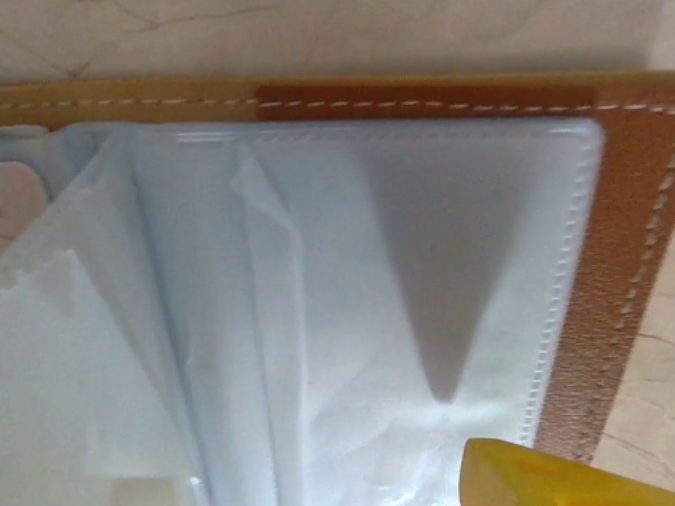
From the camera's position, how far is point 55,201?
74 millimetres

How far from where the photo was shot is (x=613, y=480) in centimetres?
7.4

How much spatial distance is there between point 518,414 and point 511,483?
0.03 metres

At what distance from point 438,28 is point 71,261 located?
0.195 feet

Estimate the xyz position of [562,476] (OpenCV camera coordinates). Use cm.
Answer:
(3.1, 3.1, 7.5)

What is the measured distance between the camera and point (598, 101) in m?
0.08

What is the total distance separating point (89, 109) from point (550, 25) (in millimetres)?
64

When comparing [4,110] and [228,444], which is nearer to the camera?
[4,110]

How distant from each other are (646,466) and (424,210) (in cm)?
8.2

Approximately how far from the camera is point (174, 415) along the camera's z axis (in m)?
0.10

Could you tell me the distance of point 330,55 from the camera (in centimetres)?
7.5

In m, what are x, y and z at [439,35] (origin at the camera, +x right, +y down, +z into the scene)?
(0.014, -0.029, 0.073)

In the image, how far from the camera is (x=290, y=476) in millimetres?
113

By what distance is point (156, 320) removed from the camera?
0.09 m

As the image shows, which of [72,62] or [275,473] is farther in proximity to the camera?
[275,473]

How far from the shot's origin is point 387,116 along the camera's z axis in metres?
0.08

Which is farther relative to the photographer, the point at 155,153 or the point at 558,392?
the point at 558,392

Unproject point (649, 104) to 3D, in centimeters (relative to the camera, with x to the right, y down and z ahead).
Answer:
(4.2, -2.0, 7.6)

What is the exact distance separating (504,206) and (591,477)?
4.0 cm

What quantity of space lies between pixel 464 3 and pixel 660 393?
3.26 inches

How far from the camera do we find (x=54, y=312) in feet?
0.24
